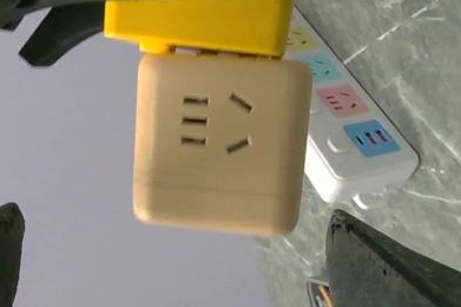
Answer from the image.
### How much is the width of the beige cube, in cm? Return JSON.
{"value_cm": 6}

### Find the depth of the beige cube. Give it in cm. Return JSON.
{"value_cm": 16}

